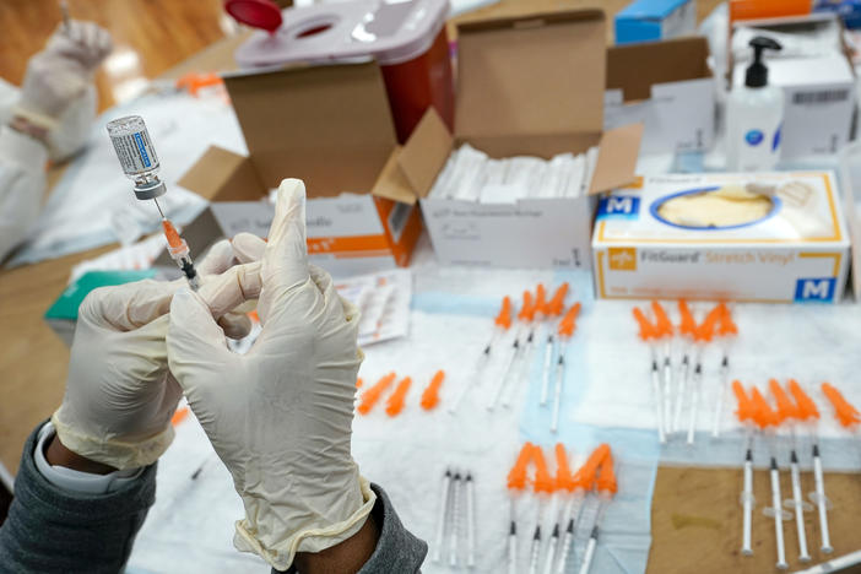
- How much distance lies between the clear plastic bottle at (754,117) and the cardboard box at (515,120), point to point in cm? Round it. Leave out the unit.
= 23
- How much distance lies between the white latex glove at (281,396) and point (496,402), point to point in cm? Round it. Leave out the unit.
= 26
- How much distance lies between point (357,274) and point (747,356), point to point in cm? Round it. Leave out the unit.
= 41
